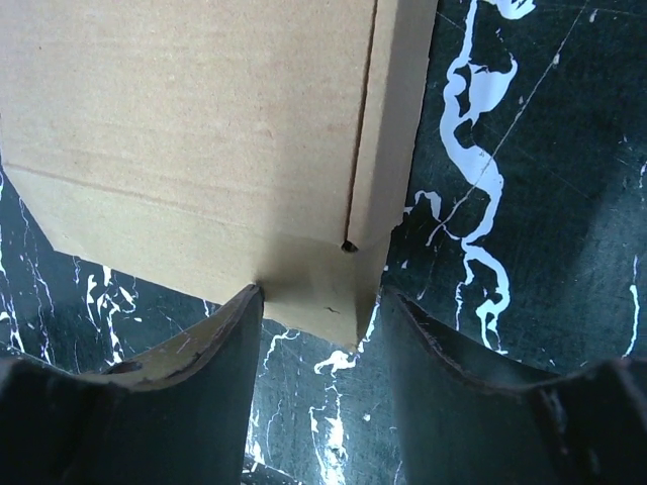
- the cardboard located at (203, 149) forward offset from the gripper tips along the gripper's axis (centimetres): 2.8
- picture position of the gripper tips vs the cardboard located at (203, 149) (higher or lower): lower
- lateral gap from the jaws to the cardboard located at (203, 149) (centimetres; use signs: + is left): 3.9
